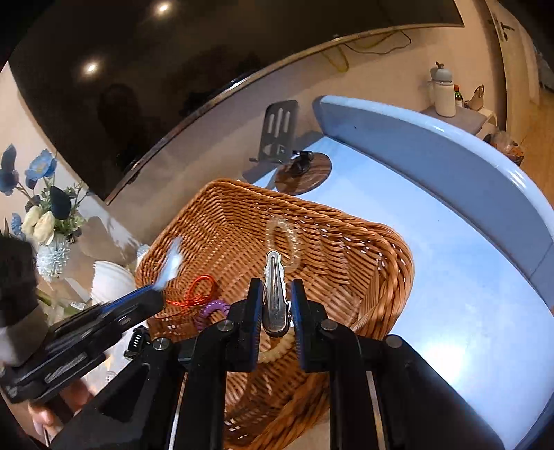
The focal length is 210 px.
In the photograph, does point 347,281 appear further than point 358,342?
Yes

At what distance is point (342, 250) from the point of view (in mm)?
161

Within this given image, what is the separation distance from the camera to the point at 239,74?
0.696 feet

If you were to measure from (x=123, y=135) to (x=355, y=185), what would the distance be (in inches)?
12.34

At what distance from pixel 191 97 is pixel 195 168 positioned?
17.5 cm

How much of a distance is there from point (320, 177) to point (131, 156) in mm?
267

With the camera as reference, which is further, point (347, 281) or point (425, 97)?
point (425, 97)

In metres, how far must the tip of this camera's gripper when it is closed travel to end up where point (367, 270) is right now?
0.069

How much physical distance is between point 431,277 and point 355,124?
21.8cm

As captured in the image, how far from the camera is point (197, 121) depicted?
1.052 feet

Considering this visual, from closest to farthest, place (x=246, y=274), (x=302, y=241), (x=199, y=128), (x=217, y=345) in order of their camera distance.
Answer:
(x=217, y=345) → (x=302, y=241) → (x=246, y=274) → (x=199, y=128)

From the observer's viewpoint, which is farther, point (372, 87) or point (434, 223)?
point (372, 87)

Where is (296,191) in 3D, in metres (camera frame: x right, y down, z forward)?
(0.029, -0.054, 0.294)

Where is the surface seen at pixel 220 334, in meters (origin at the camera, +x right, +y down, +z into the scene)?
(-0.022, 0.041, 0.074)

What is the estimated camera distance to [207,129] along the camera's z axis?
1.103 feet

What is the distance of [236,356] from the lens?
6.8cm

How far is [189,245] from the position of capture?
0.962ft

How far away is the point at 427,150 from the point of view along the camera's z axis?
0.159 meters

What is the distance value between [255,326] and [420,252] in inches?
6.56

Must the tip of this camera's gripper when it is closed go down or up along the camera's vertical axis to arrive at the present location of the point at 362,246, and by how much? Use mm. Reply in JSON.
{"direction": "up", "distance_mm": 24}

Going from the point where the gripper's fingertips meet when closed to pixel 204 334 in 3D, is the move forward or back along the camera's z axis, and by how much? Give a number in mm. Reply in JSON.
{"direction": "back", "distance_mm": 56}

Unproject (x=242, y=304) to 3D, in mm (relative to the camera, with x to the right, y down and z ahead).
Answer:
(-16, 36, 98)

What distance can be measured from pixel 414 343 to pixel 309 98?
42.0cm

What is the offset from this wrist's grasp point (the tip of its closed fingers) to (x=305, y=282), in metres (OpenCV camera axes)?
(0.027, 0.012, 0.063)

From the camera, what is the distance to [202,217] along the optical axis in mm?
298

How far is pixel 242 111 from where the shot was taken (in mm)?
336

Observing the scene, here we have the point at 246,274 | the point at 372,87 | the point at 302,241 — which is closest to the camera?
the point at 302,241
